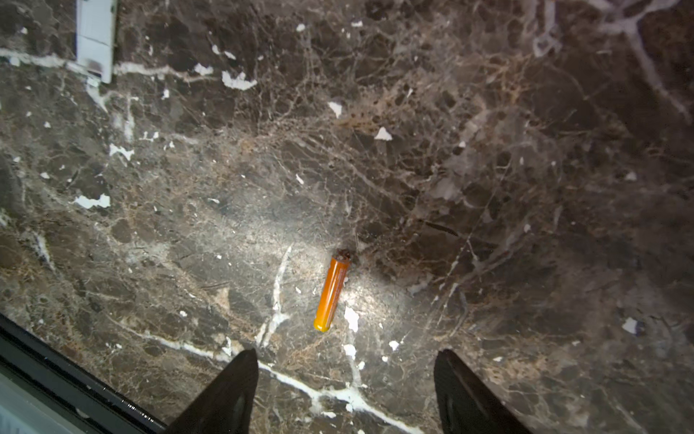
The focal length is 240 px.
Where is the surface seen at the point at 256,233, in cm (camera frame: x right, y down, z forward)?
(-5.4, 0.5, 14.9)

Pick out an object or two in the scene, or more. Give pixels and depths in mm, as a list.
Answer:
- table (488, 150): 117 mm
- loose battery (333, 293): 136 mm

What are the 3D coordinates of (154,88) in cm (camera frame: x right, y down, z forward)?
(-11.3, -7.7, 14.5)

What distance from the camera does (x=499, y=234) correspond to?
0.403ft

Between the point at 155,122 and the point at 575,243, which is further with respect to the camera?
the point at 155,122

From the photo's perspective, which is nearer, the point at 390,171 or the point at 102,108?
the point at 390,171

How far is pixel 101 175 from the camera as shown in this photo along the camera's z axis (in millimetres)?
164

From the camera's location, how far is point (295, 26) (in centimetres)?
12.4

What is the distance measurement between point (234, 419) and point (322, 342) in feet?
0.263

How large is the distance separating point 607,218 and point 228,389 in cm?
16.8

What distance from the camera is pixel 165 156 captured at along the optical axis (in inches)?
5.98

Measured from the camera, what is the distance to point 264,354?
0.539ft

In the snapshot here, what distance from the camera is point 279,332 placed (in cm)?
15.9

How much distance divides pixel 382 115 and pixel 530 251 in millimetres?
98

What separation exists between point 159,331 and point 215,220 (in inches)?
3.83

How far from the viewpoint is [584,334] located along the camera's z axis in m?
0.123

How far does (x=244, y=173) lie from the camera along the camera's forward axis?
0.144 metres

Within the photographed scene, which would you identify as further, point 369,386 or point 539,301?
point 369,386
